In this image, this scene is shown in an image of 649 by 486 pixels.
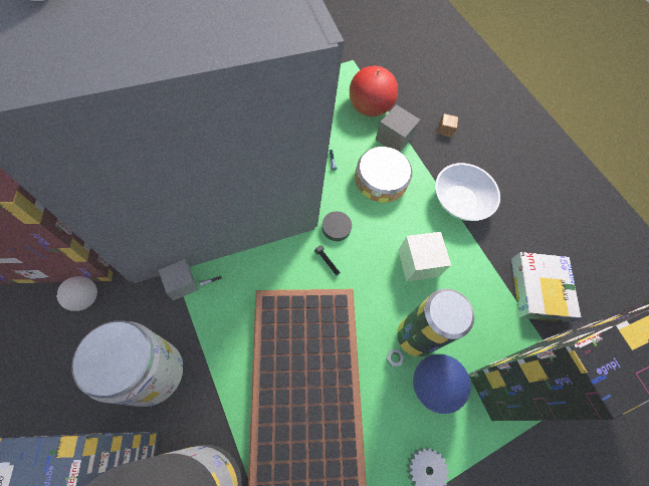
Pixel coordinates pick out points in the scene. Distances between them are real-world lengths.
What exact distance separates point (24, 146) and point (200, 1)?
16.5 centimetres

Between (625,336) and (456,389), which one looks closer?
(625,336)

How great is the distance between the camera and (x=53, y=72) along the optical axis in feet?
0.895

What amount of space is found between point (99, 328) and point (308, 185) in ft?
0.849

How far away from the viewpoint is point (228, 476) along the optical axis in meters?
0.404

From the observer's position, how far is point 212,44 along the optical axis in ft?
0.963

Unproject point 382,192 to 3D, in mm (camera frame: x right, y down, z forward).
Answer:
(85, -75, 602)

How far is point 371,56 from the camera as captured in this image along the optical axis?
2.472 feet

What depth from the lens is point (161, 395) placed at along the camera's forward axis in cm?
47.1

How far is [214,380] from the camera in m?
0.517

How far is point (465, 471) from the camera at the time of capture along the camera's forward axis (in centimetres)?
50.0

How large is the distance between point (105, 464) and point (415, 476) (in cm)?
31.7

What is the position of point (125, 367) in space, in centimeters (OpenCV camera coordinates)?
(-18.6, 11.5, 39.6)

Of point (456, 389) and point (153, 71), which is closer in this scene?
point (153, 71)

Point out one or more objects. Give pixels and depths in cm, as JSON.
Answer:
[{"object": "box", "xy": [45, 472], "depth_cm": 30.7}, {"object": "bowl", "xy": [467, 192], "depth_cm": 64.6}, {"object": "gear", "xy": [434, 472], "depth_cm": 48.0}, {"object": "keyboard", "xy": [305, 409], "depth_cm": 49.9}]

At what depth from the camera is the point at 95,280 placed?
1.805 feet

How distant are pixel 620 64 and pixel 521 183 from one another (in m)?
1.587

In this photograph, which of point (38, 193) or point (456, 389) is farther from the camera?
point (456, 389)
